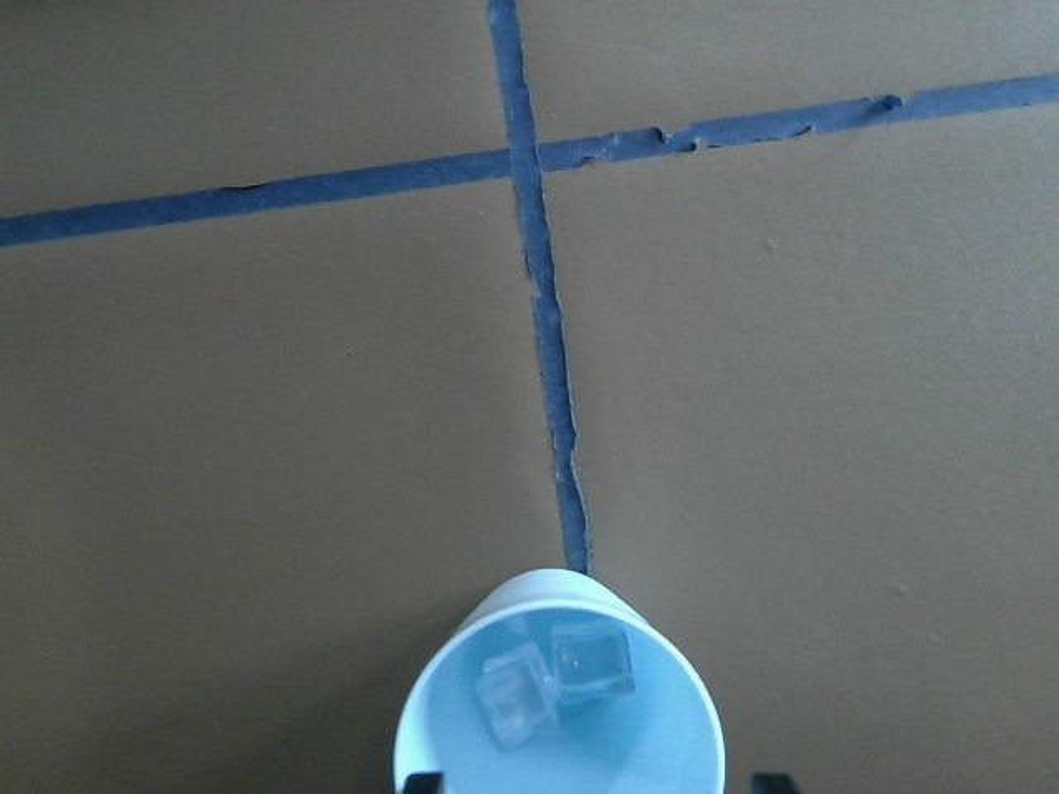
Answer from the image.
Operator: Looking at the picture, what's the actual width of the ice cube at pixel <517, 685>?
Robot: 2.4 cm
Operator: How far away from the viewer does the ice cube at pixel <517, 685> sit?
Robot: 25.5 cm
